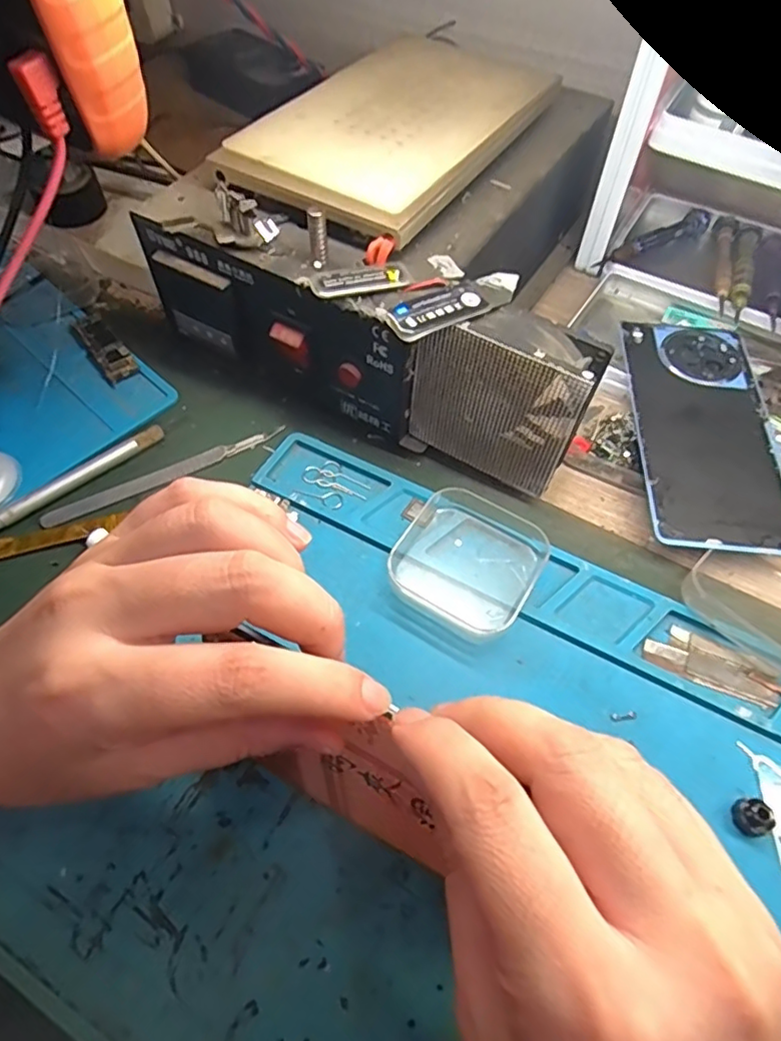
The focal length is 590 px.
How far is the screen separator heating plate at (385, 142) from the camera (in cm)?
31.8
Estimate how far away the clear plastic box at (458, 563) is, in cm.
28.0
